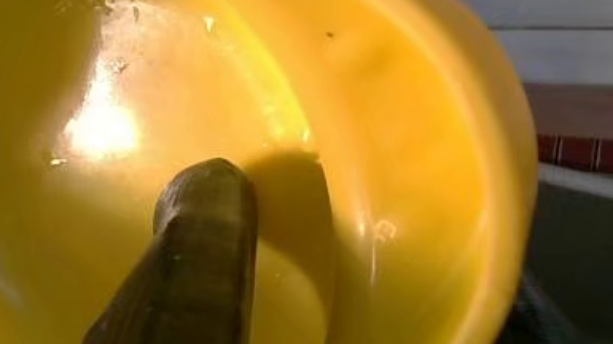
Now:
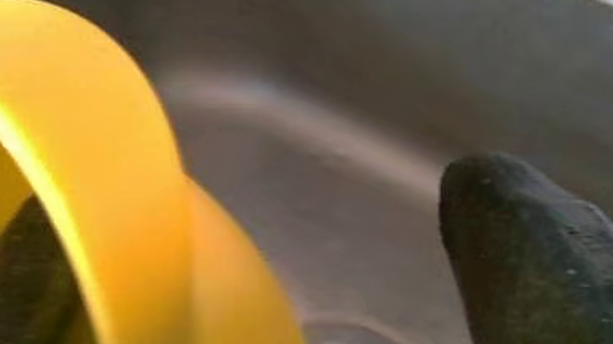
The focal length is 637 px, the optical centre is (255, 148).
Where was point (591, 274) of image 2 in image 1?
on the gripper
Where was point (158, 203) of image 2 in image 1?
moved
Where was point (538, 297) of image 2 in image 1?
on the gripper
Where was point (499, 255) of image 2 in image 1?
on the gripper
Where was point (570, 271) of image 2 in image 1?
on the gripper
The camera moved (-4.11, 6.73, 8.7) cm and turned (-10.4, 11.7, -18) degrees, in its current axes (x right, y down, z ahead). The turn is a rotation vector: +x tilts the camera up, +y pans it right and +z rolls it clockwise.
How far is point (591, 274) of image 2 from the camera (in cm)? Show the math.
Match in image 1: it moves with the camera, so can't triangulate
Depth ≈ 6.3 cm
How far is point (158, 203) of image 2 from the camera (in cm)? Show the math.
Match in image 1: it moved, so can't triangulate
Depth ≈ 6.9 cm
